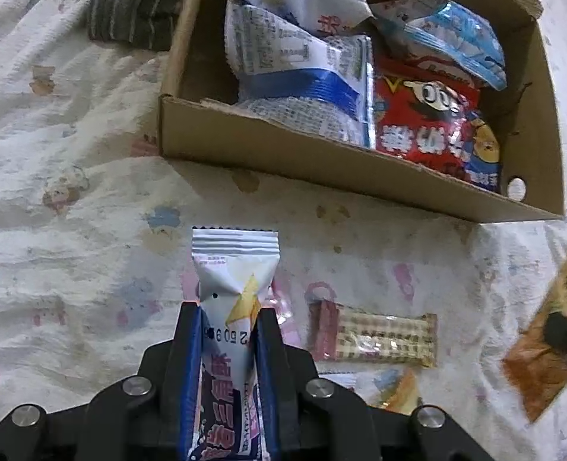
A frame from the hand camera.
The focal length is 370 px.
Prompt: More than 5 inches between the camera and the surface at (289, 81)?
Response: yes

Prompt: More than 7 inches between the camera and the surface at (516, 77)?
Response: yes

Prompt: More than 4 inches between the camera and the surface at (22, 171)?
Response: yes

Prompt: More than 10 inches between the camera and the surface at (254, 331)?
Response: no

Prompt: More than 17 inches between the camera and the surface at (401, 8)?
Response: no

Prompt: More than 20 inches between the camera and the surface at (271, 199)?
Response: no

